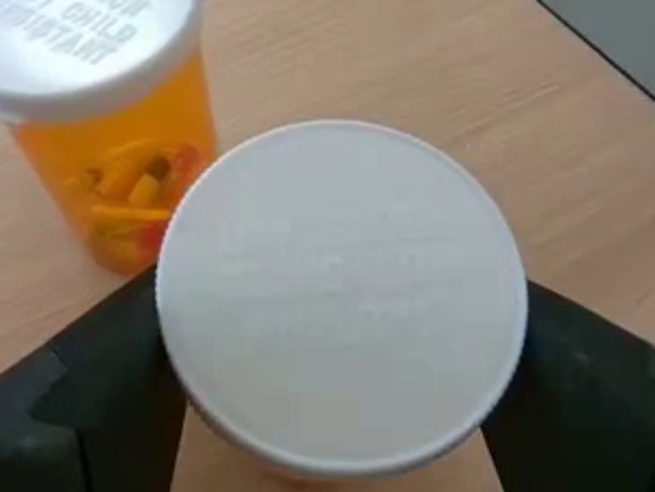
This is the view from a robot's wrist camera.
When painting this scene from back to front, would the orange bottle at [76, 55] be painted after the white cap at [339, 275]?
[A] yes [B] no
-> B
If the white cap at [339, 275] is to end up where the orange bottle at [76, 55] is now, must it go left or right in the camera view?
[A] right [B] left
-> B
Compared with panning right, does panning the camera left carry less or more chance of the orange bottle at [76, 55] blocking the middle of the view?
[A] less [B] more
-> B
